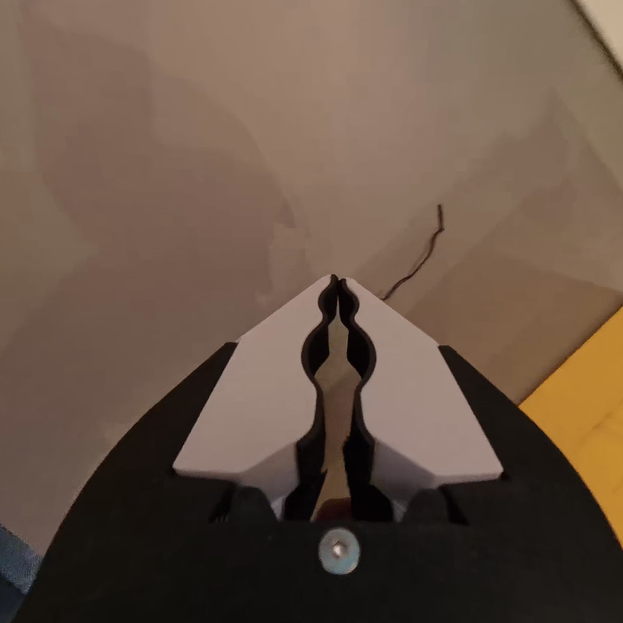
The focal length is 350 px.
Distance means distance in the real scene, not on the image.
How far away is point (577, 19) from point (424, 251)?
14.8cm

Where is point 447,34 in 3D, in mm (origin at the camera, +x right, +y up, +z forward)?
(72, 144, 175)

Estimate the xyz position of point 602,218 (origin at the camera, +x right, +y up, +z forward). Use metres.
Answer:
(0.172, 0.055, 0.190)

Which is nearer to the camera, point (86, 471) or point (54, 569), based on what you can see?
point (54, 569)

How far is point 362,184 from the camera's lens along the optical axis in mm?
183

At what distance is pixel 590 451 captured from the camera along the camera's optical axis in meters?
0.14

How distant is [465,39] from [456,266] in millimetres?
118

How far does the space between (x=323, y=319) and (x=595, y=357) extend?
0.564 ft

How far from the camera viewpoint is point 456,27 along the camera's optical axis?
6.89 inches

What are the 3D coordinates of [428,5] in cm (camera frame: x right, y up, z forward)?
(6.1, 15.7, 17.3)

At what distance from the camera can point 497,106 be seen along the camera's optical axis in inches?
7.10

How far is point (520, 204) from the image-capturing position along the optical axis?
0.614 feet

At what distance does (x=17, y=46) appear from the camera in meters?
0.17

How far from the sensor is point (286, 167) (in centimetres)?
18.1

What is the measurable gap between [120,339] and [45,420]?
0.187ft

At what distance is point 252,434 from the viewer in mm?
72

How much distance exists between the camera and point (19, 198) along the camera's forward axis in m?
0.18

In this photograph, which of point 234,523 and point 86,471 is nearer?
point 234,523

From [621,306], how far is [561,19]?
16.5 cm

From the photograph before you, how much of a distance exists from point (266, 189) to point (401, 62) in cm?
9.6
